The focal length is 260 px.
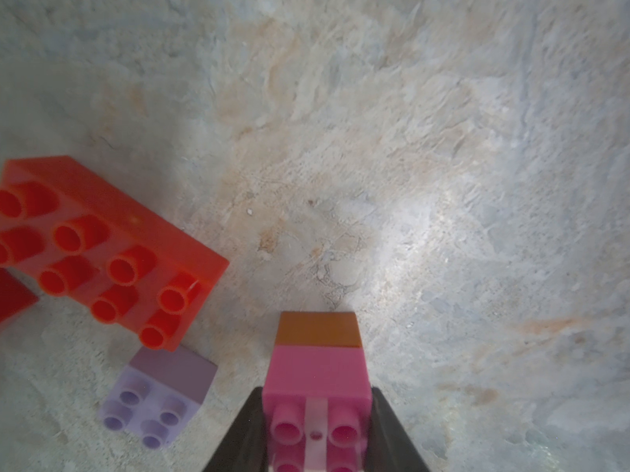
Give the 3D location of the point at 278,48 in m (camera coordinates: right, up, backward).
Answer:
(-0.010, 0.049, -0.076)

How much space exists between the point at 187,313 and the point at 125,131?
0.181 ft

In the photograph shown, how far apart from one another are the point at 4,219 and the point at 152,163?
0.125 feet

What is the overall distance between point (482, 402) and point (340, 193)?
116 mm

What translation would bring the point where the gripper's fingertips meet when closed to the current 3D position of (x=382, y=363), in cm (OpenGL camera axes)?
(2.8, 0.3, -1.8)

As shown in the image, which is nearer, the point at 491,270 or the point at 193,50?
the point at 193,50

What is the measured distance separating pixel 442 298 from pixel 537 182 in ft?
0.160

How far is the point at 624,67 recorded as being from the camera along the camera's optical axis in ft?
0.257

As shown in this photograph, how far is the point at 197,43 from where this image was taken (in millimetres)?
75

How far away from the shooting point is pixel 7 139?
0.265 ft

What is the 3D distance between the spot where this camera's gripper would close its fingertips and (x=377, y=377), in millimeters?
33

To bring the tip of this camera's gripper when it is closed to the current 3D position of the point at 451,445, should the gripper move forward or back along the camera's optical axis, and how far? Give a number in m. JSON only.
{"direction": "forward", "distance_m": 0.035}

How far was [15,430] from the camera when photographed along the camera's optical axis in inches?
4.70

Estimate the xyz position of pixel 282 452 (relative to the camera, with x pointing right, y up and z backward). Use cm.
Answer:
(-0.9, -5.6, -7.0)

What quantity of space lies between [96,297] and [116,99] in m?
0.055

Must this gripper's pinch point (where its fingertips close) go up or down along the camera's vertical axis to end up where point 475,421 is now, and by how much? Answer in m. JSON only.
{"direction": "down", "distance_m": 0.030}

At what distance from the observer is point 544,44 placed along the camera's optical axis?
76 mm

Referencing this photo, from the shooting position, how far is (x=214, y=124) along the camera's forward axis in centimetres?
8.1

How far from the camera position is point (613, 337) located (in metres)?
0.109

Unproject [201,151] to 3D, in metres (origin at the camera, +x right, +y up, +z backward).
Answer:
(-0.035, 0.024, -0.083)

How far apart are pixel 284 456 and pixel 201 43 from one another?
0.108 meters

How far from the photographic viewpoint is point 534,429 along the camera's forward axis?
0.126 m

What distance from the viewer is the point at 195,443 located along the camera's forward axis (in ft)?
0.406

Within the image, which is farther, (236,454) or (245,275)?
(245,275)
